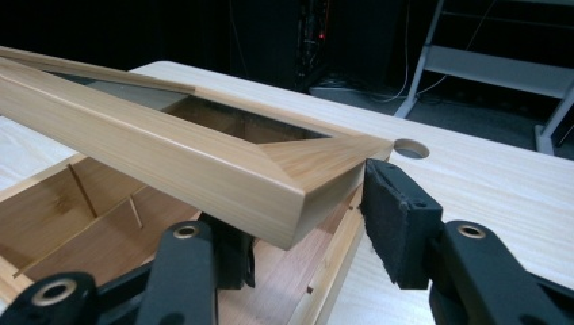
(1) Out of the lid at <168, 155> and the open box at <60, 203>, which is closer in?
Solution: the lid
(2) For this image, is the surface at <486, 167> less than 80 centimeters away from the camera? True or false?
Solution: true
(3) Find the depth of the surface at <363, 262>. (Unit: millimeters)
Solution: about 257 millimeters
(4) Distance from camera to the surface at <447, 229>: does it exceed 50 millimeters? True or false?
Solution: true
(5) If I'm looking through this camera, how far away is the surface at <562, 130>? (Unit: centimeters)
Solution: about 167.3 centimeters
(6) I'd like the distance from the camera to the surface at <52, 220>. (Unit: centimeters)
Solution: about 23.1 centimeters
